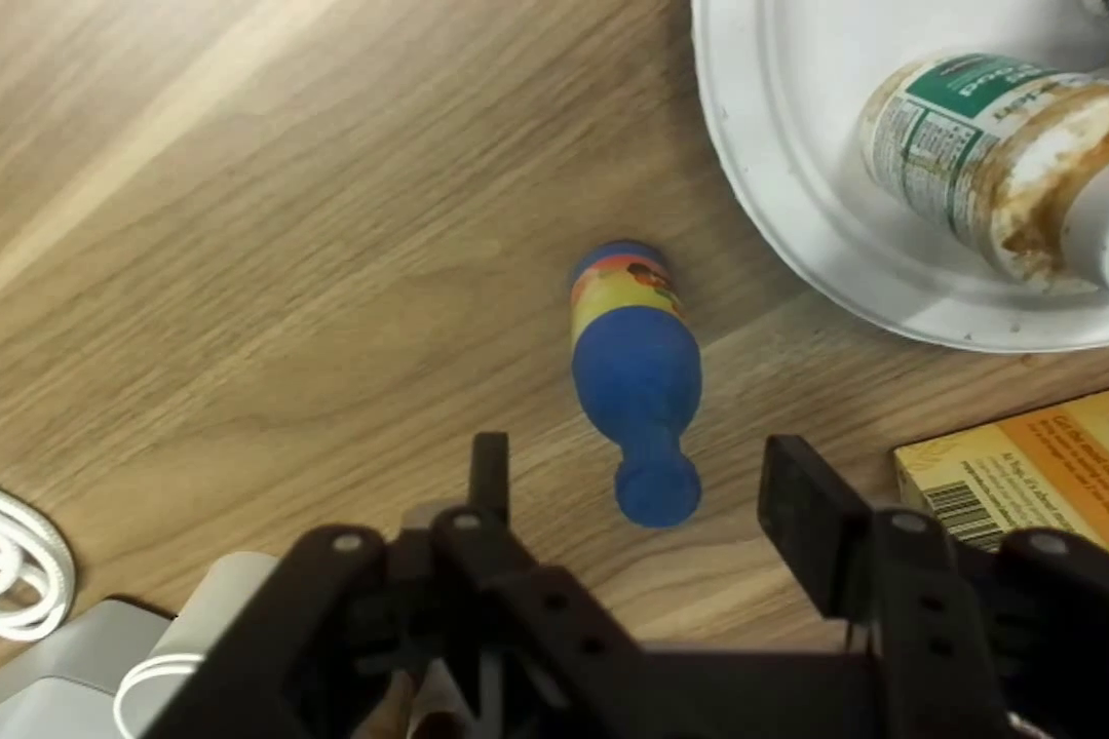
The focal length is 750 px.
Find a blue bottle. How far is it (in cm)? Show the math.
Pixel: (635, 374)
Edge pixels: (574, 385), (702, 383)
Size in the image = √((702 − 574)² + (385 − 383)²) = 128 px
Real size ≈ 3.0 cm
Depth = focal length × real size ÷ size in the image = 750 × 3.0 ÷ 128 = 17.6 cm
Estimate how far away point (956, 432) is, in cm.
26.4
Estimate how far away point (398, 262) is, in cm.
24.5
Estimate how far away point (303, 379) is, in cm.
27.0
